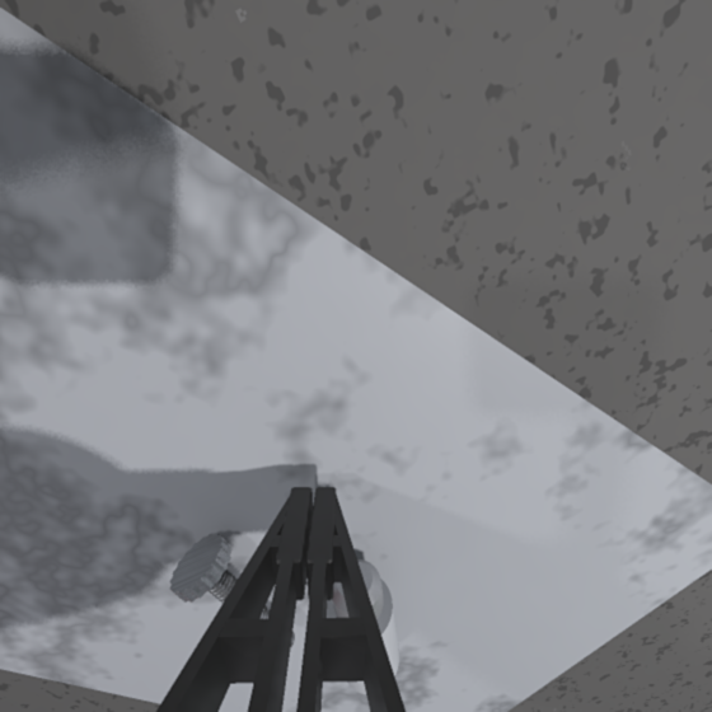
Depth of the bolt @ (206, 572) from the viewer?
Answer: Approx. 9.7 cm.
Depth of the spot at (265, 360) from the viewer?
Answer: Approx. 8.9 cm.
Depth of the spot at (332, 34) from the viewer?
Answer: Approx. 6.4 cm.
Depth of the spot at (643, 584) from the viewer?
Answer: Approx. 13.7 cm.
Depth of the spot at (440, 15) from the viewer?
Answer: Approx. 6.4 cm.
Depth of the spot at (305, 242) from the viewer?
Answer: Approx. 7.8 cm.
